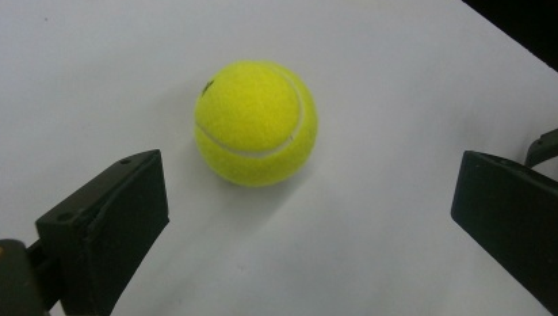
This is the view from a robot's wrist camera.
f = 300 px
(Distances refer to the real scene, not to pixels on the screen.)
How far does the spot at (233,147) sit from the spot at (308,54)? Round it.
Between the spot at (308,54) and the spot at (233,147), the distance is 14 cm.
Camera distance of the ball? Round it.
The scene depth at the ball is 13 cm.
